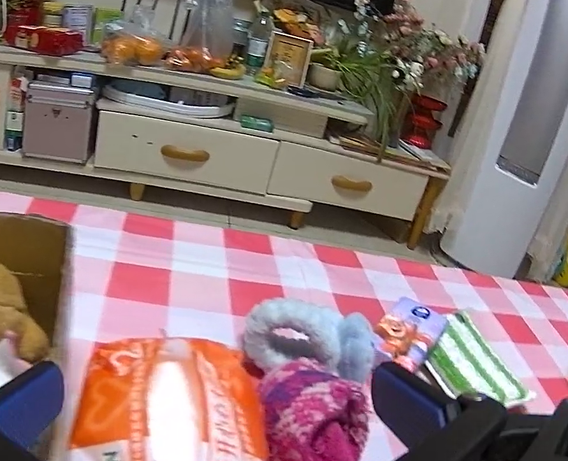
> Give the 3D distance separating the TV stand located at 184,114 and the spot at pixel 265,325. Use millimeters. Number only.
1090
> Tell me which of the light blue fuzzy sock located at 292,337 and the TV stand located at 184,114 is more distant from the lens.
TV stand
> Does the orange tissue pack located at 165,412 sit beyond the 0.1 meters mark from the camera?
yes
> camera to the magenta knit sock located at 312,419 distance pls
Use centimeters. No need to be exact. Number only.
24
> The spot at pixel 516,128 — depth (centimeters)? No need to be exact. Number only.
140
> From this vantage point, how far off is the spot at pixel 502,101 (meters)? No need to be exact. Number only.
1.38
